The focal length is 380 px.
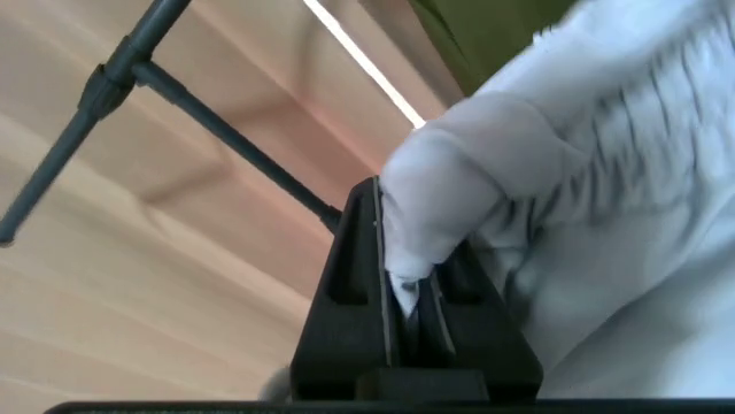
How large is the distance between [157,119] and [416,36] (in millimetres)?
364

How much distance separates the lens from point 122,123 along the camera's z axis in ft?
1.58

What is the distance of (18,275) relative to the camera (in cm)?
57.0

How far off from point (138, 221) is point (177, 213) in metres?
0.06

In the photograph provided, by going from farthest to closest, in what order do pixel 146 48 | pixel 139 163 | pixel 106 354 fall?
1. pixel 106 354
2. pixel 139 163
3. pixel 146 48

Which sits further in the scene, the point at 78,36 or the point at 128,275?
the point at 128,275

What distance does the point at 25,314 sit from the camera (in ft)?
2.02

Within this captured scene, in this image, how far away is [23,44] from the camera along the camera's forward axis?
0.40m

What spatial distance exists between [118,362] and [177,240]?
34.1 cm

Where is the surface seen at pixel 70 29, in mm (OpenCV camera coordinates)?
(-325, -197, 408)

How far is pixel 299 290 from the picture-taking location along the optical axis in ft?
2.40

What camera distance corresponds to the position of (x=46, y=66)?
0.42 meters

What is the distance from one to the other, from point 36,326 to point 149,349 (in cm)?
18.5

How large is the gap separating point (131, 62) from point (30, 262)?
418 mm

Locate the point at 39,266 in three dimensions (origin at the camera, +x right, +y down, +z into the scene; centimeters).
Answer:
(-50.3, 9.5, 56.9)

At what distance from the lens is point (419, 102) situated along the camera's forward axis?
558 mm

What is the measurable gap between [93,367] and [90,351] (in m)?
0.05

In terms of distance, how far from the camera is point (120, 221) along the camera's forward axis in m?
0.55

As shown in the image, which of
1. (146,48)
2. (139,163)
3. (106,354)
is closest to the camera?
(146,48)

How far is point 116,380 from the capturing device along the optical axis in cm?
74.9

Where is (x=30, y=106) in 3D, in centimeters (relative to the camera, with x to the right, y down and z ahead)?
(-39.8, -11.9, 44.0)

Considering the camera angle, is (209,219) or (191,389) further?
(191,389)

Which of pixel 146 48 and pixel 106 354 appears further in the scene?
pixel 106 354
